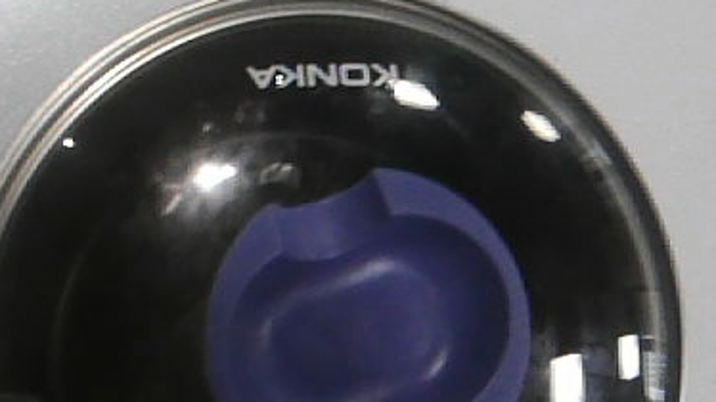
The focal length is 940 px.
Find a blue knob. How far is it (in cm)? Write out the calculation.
Position in the image: (370, 318)
Opposite edges: (214, 389), (522, 284)
Size in pixels = √((522 - 214)² + (389 - 284)²) = 325 px
Real size ≈ 6.1 cm
Distance from the camera = focal length · real size / size in pixels = 940 · 6.1 / 325 = 17.6 cm
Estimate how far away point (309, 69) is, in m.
0.222
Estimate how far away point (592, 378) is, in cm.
22.1
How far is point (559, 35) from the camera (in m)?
0.333
